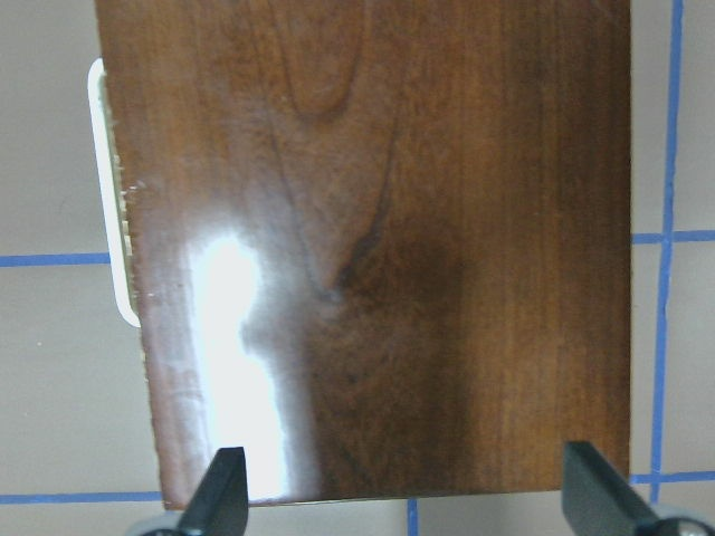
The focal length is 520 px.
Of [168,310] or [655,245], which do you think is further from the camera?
[655,245]

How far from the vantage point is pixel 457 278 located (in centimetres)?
26.8

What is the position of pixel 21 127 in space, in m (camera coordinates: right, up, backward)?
(-0.305, 0.128, -0.464)

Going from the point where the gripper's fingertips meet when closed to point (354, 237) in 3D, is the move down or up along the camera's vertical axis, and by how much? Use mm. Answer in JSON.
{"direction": "up", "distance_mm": 74}

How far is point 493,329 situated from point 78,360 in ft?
1.34

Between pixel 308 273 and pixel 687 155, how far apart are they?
39.1cm

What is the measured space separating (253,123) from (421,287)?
118 mm

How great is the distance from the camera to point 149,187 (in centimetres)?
26.0

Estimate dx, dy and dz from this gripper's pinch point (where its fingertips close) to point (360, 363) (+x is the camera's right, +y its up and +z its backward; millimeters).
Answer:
(-13, 8, -114)

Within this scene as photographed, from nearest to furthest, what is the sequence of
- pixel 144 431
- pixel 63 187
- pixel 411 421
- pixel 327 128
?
pixel 327 128 → pixel 411 421 → pixel 63 187 → pixel 144 431

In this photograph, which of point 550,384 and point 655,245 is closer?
point 550,384

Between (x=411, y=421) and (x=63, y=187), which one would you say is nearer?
(x=411, y=421)

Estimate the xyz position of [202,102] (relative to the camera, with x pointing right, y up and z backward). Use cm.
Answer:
(-7.7, 8.3, -25.5)

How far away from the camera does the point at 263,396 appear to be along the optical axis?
0.907ft

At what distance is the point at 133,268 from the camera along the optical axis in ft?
0.87

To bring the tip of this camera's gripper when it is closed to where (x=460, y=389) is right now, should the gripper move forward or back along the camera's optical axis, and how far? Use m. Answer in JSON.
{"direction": "forward", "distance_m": 0.116}

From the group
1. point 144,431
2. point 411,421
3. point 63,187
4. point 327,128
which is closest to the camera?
point 327,128

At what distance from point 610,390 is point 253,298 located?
195 millimetres

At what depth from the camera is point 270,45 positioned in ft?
0.82

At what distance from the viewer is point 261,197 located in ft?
0.86

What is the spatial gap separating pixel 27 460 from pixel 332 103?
489 millimetres

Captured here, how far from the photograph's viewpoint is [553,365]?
0.900 feet

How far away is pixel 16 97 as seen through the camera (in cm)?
46.0

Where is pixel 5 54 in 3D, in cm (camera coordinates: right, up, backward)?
(-31.4, 19.1, -45.5)

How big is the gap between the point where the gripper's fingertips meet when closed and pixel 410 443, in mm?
127

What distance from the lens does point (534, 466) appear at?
283 millimetres

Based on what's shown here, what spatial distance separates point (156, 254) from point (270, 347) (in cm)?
7.6
